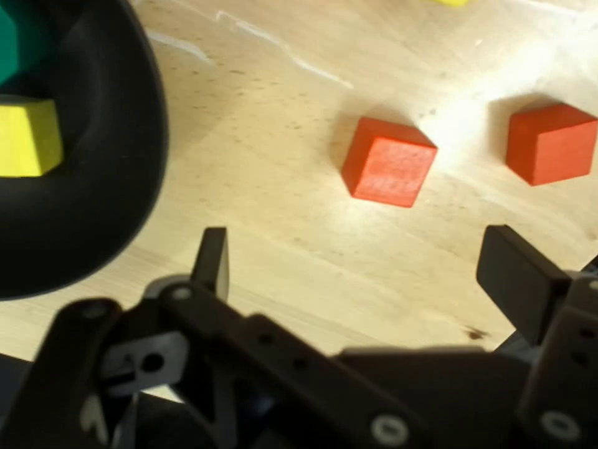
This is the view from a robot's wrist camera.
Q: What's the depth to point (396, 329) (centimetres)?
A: 34.3cm
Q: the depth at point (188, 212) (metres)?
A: 0.267m
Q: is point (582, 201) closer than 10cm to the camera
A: nope
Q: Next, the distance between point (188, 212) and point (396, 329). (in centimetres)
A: 17.8cm
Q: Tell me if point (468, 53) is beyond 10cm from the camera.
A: yep
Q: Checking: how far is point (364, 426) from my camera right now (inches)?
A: 2.6in
